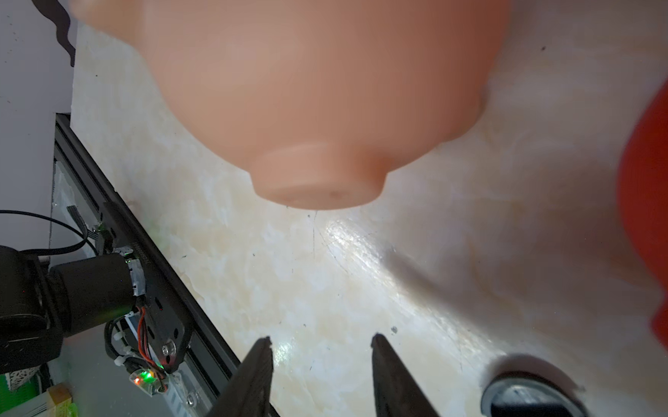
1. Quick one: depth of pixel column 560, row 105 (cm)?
10.0 cm.
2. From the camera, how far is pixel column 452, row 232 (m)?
0.122 m.
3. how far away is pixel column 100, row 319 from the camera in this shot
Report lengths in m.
0.227 m.
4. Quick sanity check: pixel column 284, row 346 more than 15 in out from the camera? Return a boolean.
False
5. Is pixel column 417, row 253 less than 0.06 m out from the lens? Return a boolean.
False
